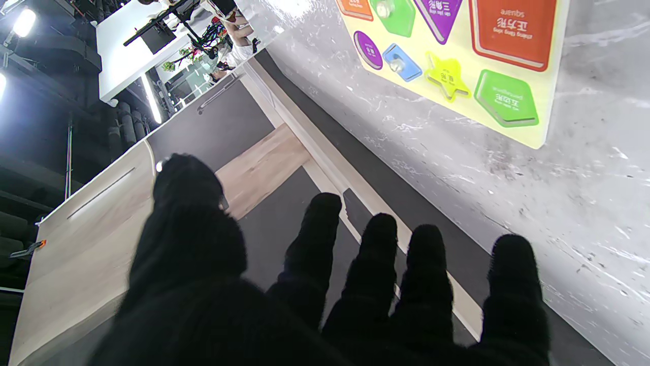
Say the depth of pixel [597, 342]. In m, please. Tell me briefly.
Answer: About 0.350m from the camera.
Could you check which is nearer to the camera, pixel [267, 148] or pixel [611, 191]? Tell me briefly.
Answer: pixel [611, 191]
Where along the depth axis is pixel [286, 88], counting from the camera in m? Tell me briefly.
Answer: 0.914m from the camera.
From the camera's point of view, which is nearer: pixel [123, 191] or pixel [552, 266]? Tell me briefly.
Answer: Pretty sure it's pixel [552, 266].
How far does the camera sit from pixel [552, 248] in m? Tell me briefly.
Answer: 0.290m or so.
